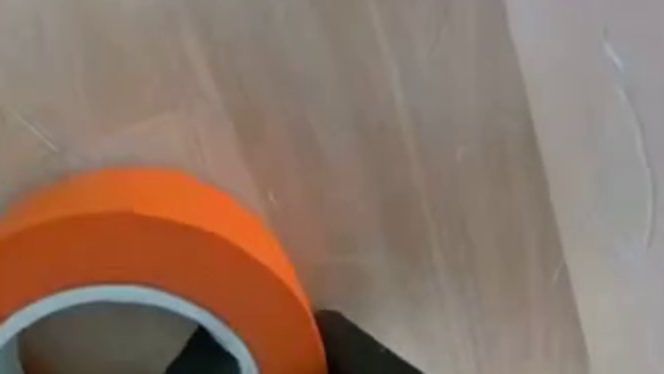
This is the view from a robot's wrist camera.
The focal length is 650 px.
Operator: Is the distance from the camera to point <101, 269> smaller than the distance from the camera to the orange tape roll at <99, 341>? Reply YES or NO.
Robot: YES.
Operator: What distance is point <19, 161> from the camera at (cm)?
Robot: 9.7
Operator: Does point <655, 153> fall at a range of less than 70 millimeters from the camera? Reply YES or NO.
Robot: NO.
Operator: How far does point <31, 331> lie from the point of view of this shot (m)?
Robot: 0.100
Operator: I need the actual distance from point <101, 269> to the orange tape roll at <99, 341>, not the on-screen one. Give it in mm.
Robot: 30
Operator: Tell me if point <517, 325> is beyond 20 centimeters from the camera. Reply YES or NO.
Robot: NO.
